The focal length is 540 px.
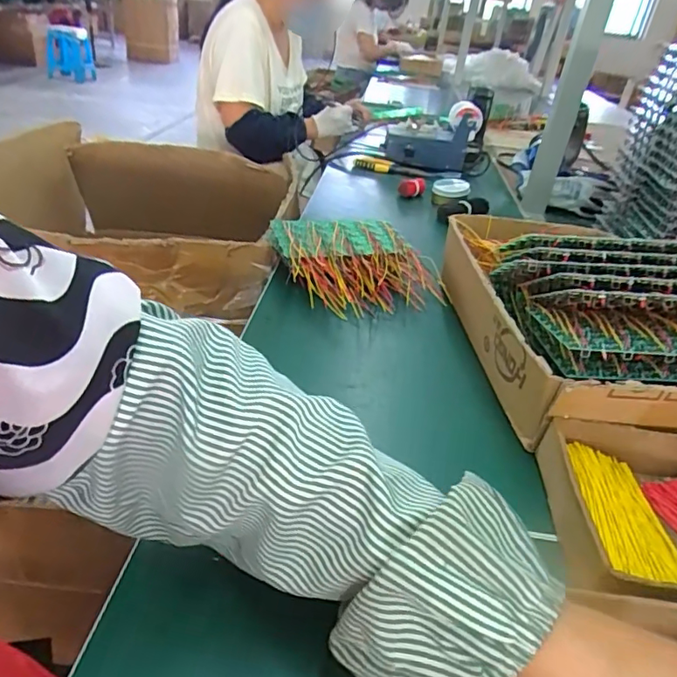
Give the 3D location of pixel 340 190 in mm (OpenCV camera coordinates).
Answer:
(4, -305, 1116)

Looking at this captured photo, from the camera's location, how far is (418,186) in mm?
1062

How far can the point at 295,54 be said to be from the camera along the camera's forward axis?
150.9cm

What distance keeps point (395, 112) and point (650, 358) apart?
56.57 inches

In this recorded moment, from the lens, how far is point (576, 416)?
0.442 meters

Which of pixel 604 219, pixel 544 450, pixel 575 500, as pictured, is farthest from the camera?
pixel 604 219

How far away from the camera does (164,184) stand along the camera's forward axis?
116.7 centimetres

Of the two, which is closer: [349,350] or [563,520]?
[563,520]

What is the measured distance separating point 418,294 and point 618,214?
0.372 m

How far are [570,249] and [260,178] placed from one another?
77.8 cm

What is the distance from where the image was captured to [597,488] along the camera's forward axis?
41.2 centimetres

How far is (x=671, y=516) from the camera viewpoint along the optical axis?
418 millimetres

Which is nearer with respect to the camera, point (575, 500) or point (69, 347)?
point (69, 347)

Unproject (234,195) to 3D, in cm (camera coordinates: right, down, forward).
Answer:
(-22.0, -30.4, 114.7)

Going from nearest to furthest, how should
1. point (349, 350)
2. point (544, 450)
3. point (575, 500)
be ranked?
point (575, 500) < point (544, 450) < point (349, 350)

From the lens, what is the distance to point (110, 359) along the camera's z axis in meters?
0.243

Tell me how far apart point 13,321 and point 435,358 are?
1.507ft

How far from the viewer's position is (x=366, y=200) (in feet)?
3.565

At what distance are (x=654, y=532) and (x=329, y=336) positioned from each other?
0.360 metres

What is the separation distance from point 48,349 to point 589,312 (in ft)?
1.477

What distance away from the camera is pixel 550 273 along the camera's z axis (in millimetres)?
489

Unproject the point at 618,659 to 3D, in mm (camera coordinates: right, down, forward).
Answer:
(113, 129, 218)

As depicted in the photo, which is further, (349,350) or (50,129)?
(50,129)
